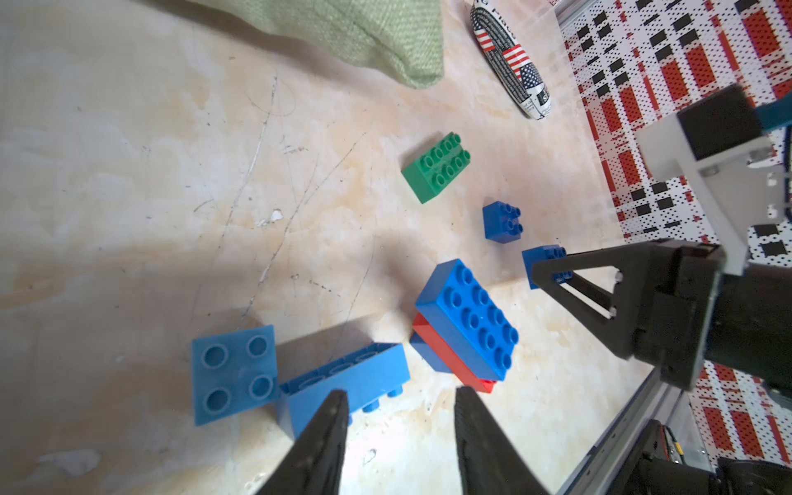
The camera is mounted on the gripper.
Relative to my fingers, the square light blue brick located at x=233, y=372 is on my left.
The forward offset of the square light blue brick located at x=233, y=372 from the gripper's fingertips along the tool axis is 21 mm.
